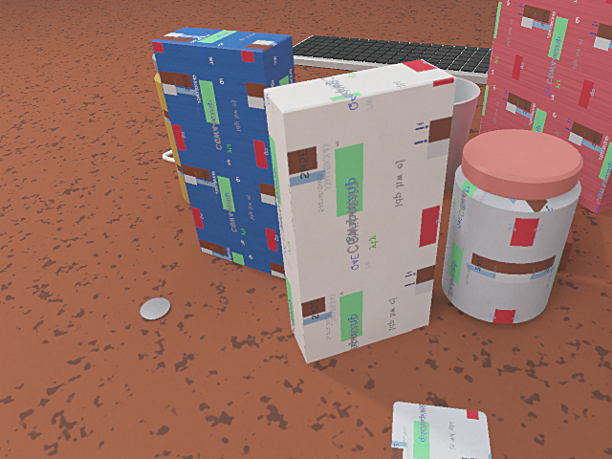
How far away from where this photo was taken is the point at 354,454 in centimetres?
28.4

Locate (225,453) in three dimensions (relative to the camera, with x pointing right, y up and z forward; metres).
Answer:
(-0.047, -0.130, 0.289)

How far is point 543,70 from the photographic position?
0.464 metres

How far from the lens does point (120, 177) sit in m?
0.571

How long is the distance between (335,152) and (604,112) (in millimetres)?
290

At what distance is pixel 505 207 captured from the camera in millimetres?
298

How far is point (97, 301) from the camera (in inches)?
15.80

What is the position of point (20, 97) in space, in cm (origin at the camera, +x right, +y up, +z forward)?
(-47.7, 22.1, 82.2)

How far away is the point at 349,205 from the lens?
275mm

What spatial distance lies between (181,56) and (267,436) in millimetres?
250

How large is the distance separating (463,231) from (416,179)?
0.229 feet

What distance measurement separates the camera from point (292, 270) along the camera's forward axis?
12.03 inches

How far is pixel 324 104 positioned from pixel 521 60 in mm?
335

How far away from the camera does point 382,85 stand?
25.0 cm

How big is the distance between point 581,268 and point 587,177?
0.328 feet

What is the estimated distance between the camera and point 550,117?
18.58 inches

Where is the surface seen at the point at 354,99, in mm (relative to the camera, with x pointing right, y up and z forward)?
(23, 63, 241)

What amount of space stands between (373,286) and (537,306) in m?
0.121
